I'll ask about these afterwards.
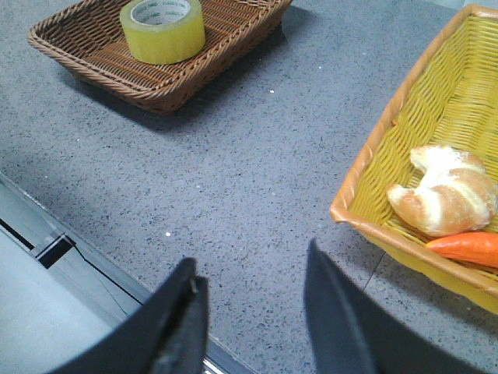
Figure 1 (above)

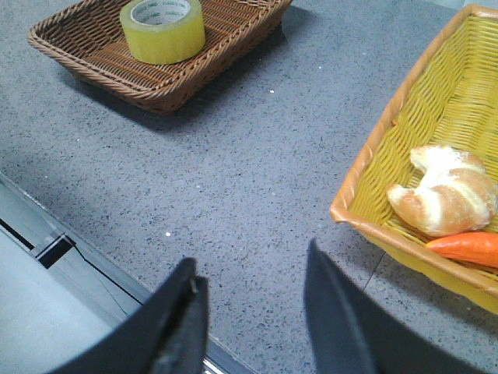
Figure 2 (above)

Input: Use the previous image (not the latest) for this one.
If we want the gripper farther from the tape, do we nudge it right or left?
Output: right
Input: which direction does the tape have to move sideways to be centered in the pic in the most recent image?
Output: right
